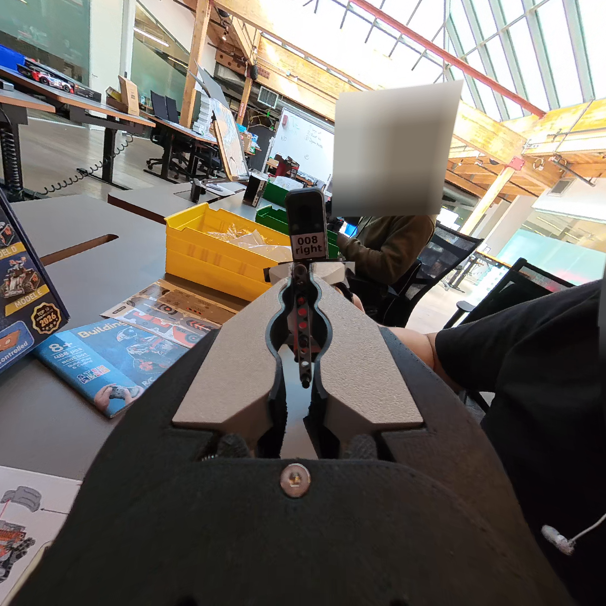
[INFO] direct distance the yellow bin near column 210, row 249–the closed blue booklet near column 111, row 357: 23 centimetres
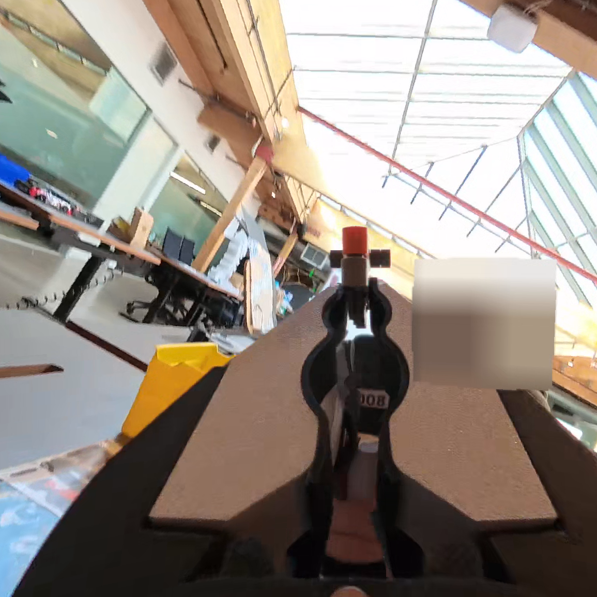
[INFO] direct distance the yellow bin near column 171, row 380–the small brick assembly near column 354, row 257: 38 centimetres
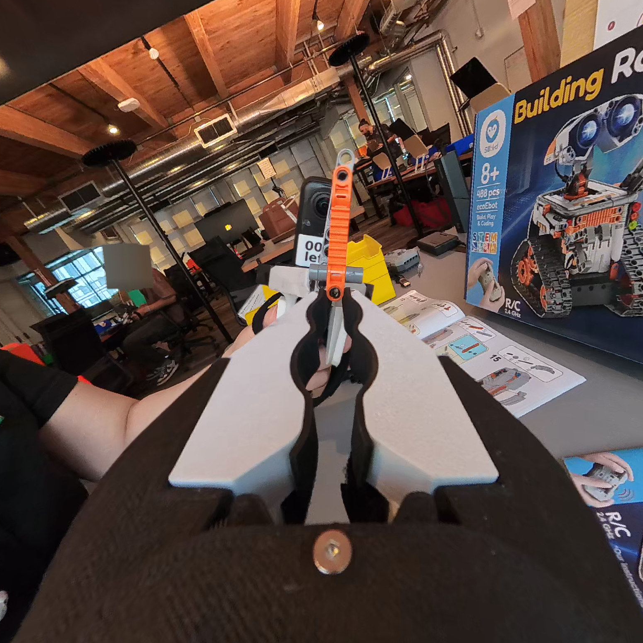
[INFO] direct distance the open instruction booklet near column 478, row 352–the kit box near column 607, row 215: 17 centimetres
